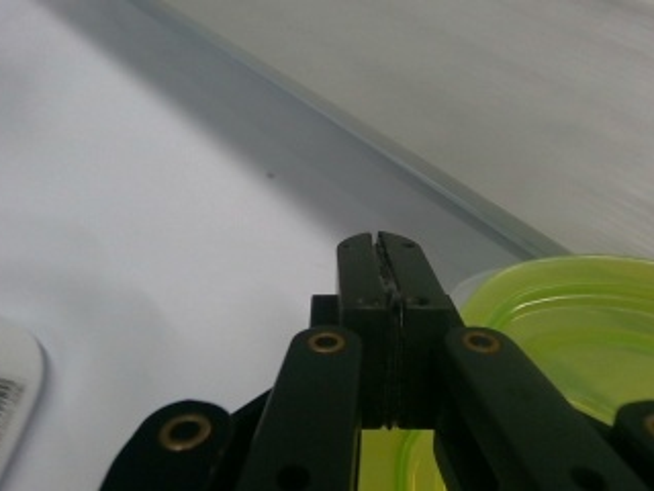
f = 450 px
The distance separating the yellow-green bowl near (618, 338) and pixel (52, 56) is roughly 13 inches.
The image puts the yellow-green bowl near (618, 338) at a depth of 5 inches.
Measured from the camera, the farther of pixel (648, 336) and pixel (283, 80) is pixel (283, 80).
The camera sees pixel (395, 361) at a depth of 3 inches.
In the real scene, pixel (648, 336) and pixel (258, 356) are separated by 5 inches, point to point.
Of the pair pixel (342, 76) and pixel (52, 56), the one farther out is pixel (52, 56).
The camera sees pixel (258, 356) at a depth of 7 inches.
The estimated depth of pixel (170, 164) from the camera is 9 inches.
